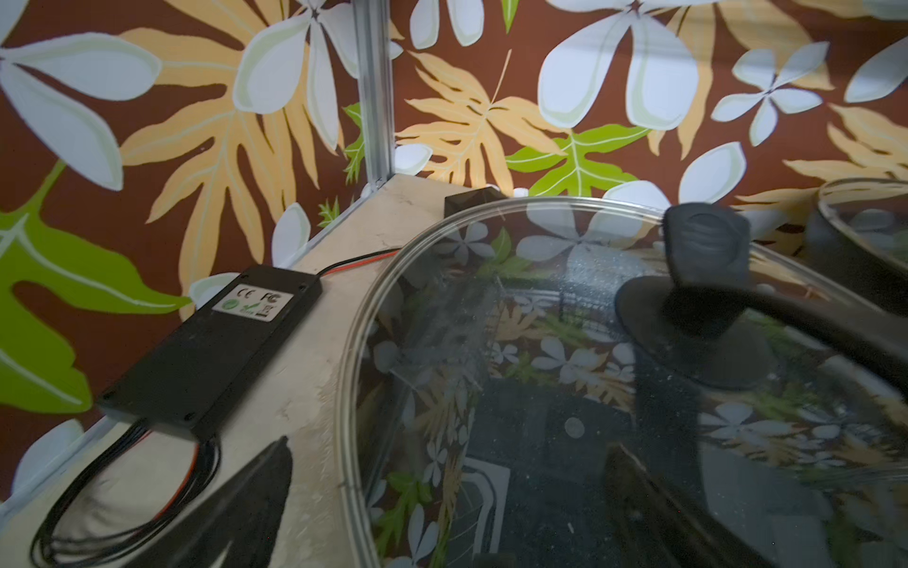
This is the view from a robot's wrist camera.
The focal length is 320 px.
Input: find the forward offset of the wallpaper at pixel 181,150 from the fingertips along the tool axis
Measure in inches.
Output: 8.2 inches
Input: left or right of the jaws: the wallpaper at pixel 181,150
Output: Left
